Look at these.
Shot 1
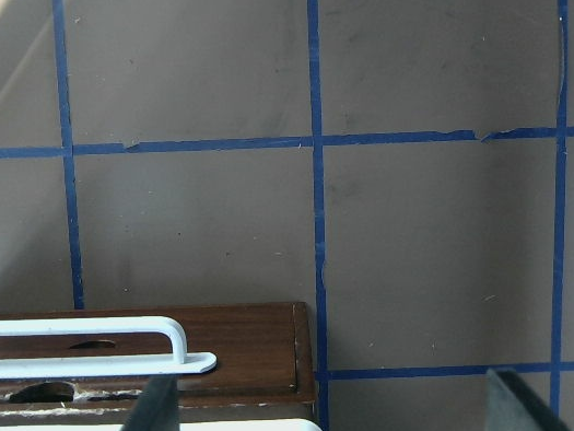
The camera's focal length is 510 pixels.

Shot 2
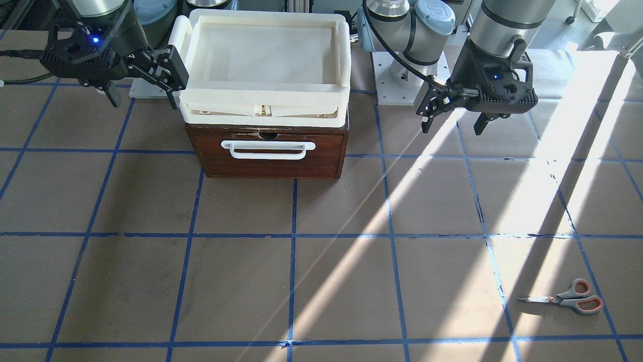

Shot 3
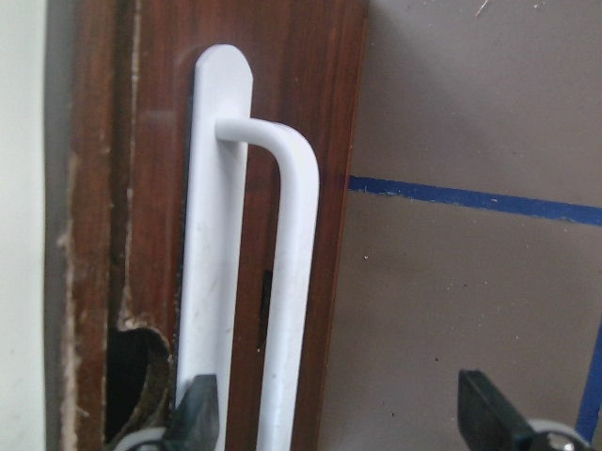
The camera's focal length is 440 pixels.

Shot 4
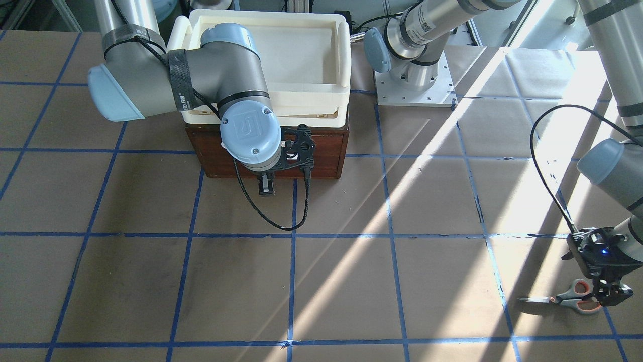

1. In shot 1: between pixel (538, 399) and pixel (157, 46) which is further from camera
pixel (157, 46)
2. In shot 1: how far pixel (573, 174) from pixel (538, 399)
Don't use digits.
seventeen inches
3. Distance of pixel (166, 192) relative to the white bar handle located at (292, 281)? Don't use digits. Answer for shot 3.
two inches
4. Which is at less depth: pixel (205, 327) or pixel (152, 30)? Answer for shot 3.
pixel (152, 30)
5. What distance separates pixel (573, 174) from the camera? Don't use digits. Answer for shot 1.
nineteen inches
